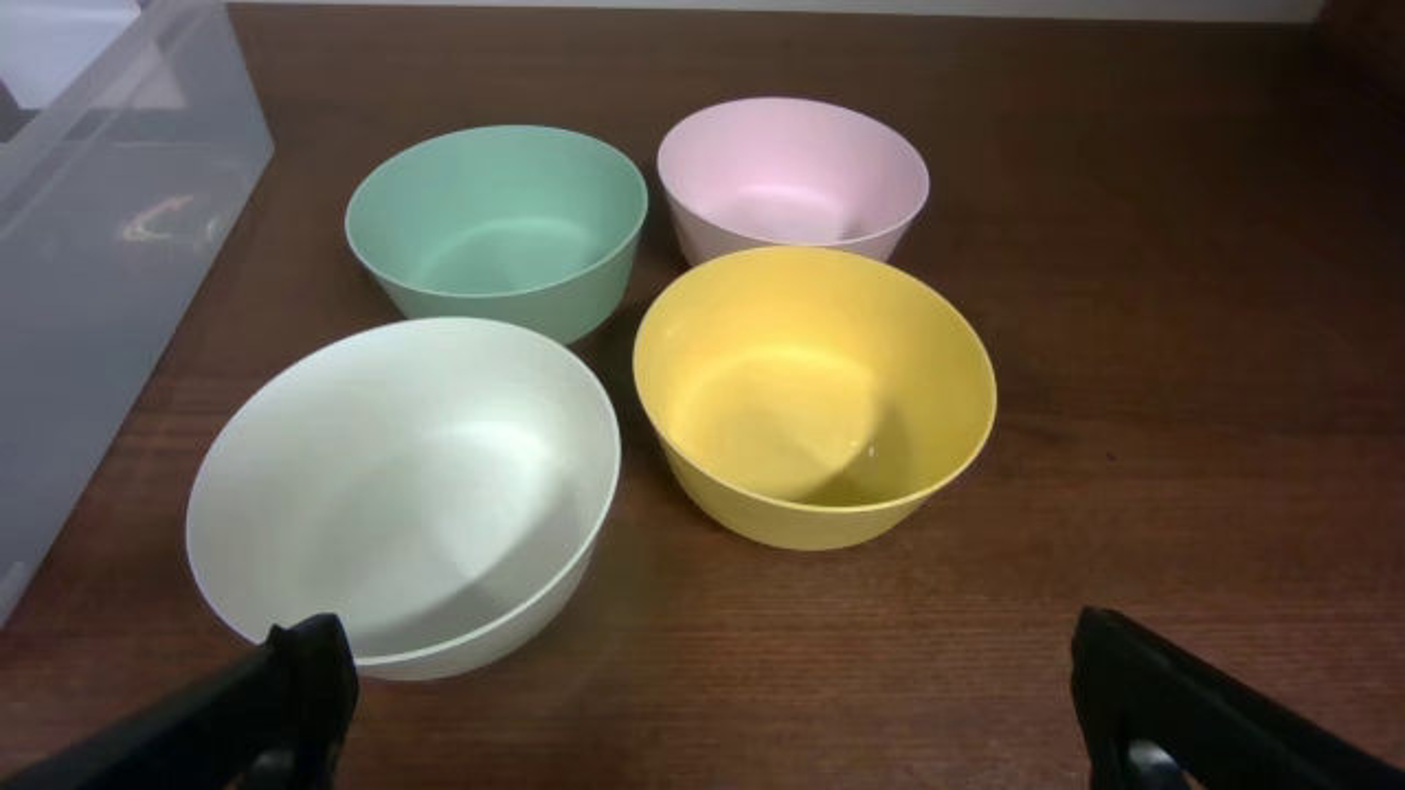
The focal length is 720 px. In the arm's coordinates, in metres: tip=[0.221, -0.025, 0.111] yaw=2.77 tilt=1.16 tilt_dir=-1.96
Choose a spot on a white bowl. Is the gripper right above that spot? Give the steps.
White bowl: at (402, 494)
Going straight down, the gripper lands: below the image
Gap right in the image: about -0.098 m
Gap up in the image: about 0.102 m
Image right, in the arm's axes = (cos(yaw), sin(yaw)) = (cos(2.77), sin(2.77)) = (-0.932, 0.363)
Image up, in the arm's axes = (-sin(yaw), cos(yaw)) = (-0.363, -0.932)
Move = gap right * image right + gap up * image up = -0.098 * (-0.932, 0.363) + 0.102 * (-0.363, -0.932) = (0.054, -0.131) m
New position = tip + move = (0.221, -0.025) + (0.054, -0.131) = (0.275, -0.156) m
Length of the move = sqrt(0.054^2 + (-0.131)^2) = 0.142 m
Lined up (within 0.02 m)? 0.142 >= 0.02, so no
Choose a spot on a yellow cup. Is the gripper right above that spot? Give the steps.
Yellow cup: at (817, 376)
Going straight down, the gripper lands: below the image
Gap right in the image: about 0.055 m
Gap up in the image: about 0.164 m
Image right, in the arm's axes = (cos(yaw), sin(yaw)) = (cos(2.77), sin(2.77)) = (-0.932, 0.363)
Image up, in the arm's axes = (-sin(yaw), cos(yaw)) = (-0.363, -0.932)
Move = gap right * image right + gap up * image up = 0.055 * (-0.932, 0.363) + 0.164 * (-0.363, -0.932) = (-0.111, -0.133) m
New position = tip + move = (0.221, -0.025) + (-0.111, -0.133) = (0.110, -0.158) m
Length of the move = sqrt((-0.111)^2 + (-0.133)^2) = 0.173 m
Lined up (within 0.02 m)? 0.173 >= 0.02, so no
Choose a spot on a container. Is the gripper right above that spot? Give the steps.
Container: at (495, 218)
Going straight down, the gripper lands: below the image
Gap right in the image: about -0.094 m
Gap up in the image: about 0.258 m
Image right, in the arm's axes = (cos(yaw), sin(yaw)) = (cos(2.77), sin(2.77)) = (-0.932, 0.363)
Image up, in the arm's axes = (-sin(yaw), cos(yaw)) = (-0.363, -0.932)
Move = gap right * image right + gap up * image up = -0.094 * (-0.932, 0.363) + 0.258 * (-0.363, -0.932) = (-0.006, -0.275) m
New position = tip + move = (0.221, -0.025) + (-0.006, -0.275) = (0.215, -0.300) m
Length of the move = sqrt((-0.006)^2 + (-0.275)^2) = 0.275 m
Lined up (within 0.02 m)? 0.275 >= 0.02, so no
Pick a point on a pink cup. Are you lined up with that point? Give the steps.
Pink cup: at (787, 172)
Going straight down, the gripper lands: below the image
Gap right in the image: about 0.051 m
Gap up in the image: about 0.298 m
Image right, in the arm's axes = (cos(yaw), sin(yaw)) = (cos(2.77), sin(2.77)) = (-0.932, 0.363)
Image up, in the arm's axes = (-sin(yaw), cos(yaw)) = (-0.363, -0.932)
Move = gap right * image right + gap up * image up = 0.051 * (-0.932, 0.363) + 0.298 * (-0.363, -0.932) = (-0.156, -0.259) m
New position = tip + move = (0.221, -0.025) + (-0.156, -0.259) = (0.065, -0.284) m
Length of the move = sqrt((-0.156)^2 + (-0.259)^2) = 0.302 m
Lined up (within 0.02 m)? 0.302 >= 0.02, so no
